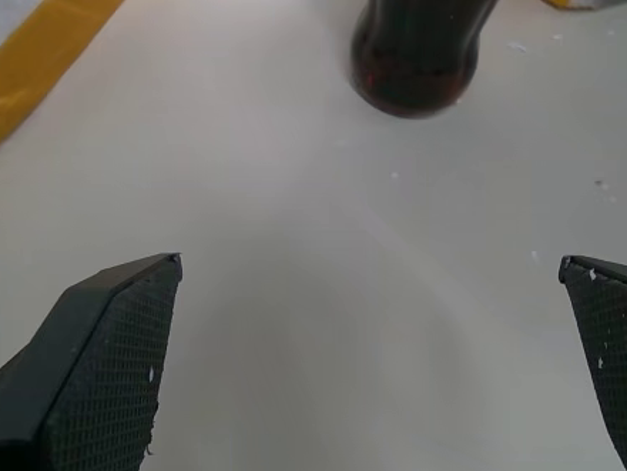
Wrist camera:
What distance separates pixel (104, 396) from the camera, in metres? 0.069
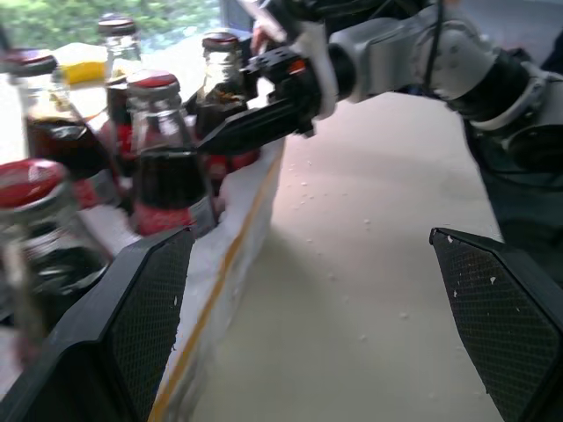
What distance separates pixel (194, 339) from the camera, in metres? 0.151
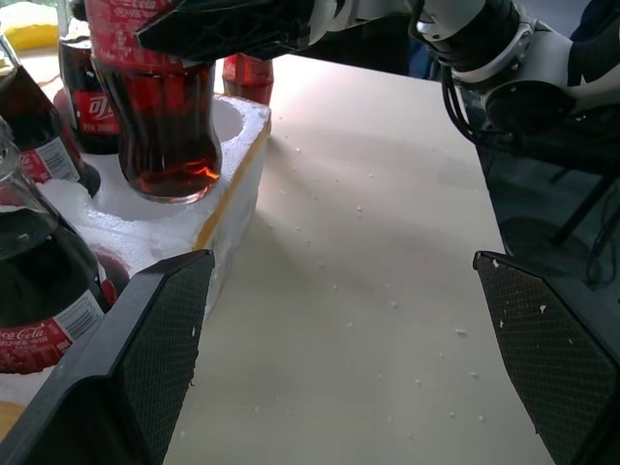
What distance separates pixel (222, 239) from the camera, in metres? 0.253
